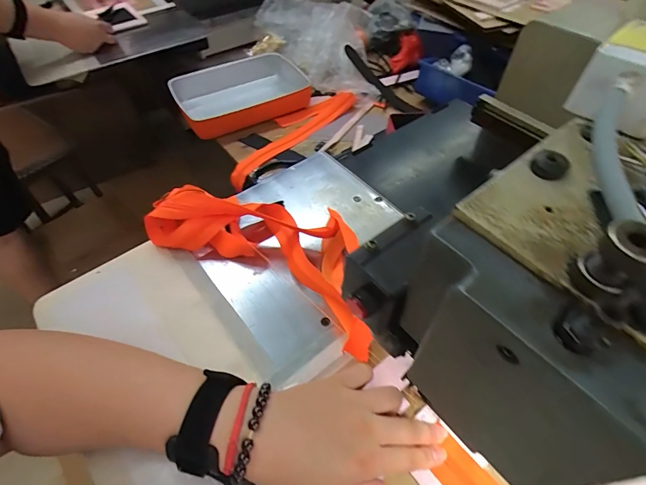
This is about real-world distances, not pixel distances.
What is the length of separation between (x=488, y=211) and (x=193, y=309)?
32.4 centimetres

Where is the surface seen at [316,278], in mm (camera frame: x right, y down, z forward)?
(-7, 38, 372)

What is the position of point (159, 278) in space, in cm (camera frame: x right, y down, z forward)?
(-18.7, 4.1, 41.2)

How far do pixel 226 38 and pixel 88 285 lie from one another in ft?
2.64

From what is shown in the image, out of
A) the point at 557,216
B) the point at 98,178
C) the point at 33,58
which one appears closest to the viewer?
the point at 557,216

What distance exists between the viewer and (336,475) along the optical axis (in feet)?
0.81

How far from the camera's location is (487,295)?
13.8cm

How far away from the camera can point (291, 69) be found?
814mm

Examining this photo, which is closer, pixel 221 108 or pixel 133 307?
pixel 133 307

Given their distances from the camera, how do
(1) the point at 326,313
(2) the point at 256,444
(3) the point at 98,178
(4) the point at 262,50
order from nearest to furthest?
(2) the point at 256,444, (1) the point at 326,313, (4) the point at 262,50, (3) the point at 98,178

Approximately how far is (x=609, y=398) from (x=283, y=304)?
0.32m

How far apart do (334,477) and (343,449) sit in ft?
0.06

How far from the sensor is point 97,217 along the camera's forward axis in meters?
1.16

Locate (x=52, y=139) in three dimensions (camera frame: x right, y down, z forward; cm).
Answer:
(-75.3, -28.6, 99.7)

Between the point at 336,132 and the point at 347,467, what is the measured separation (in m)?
0.60

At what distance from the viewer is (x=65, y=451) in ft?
0.92

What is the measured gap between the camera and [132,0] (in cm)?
91.8

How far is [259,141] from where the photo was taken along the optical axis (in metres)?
0.71

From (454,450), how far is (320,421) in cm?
13.3

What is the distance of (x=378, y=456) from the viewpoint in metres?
0.26

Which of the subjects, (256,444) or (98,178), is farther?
(98,178)

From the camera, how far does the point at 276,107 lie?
73.0cm
